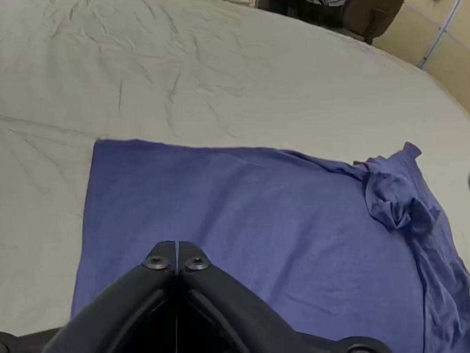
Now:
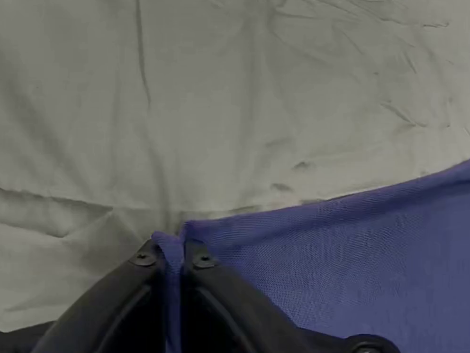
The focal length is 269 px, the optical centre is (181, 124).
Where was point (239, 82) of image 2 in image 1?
[162, 116]
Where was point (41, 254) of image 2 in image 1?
[86, 153]
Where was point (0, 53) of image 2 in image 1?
[70, 92]
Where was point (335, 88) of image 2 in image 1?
[203, 121]
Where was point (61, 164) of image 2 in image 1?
[96, 130]
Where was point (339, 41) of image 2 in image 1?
[215, 105]
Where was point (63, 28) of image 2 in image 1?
[98, 88]
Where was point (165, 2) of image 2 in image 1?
[140, 84]
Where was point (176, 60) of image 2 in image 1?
[140, 106]
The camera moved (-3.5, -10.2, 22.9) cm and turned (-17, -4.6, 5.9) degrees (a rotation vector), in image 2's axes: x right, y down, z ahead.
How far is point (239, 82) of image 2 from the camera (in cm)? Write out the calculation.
Match in image 1: (162, 116)
Lens distortion: small
With the camera's turn undone = (162, 116) rotated by (17, 4.6, -5.9) degrees = (178, 34)
Disparity in x = 178 - 239 = -61 px
Pixels from centre = 178 - 181 = -3 px
Depth = (focal length * move right - pixels from centre * move ahead) / disparity = (269 * (-3.5) - (-3) * 22.9) / (-61) = (-941.5 - (-68.7)) / (-61) = -872.8 / (-61) = 14.3 cm
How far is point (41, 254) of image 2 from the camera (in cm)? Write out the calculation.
Match in image 1: (86, 153)
Lens distortion: too large to triangulate
Depth ~ 9.2 cm
